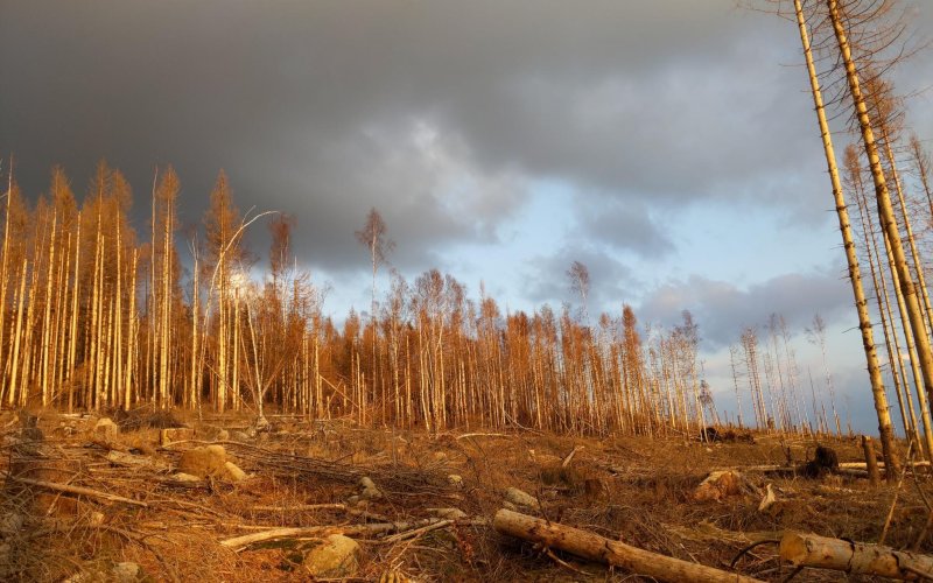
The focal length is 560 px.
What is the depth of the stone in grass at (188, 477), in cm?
734.4
